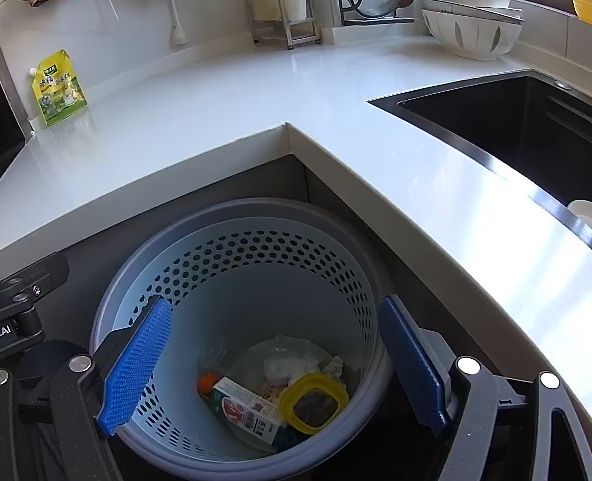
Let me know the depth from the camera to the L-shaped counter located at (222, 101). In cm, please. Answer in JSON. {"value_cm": 38.6}
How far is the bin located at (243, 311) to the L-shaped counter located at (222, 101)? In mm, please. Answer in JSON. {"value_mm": 292}
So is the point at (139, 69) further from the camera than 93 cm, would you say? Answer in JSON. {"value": false}
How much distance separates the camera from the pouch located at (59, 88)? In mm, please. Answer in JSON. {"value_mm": 554}
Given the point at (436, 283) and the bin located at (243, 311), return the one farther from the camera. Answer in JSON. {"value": "bin located at (243, 311)"}
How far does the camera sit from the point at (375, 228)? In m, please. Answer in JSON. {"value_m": 0.228}
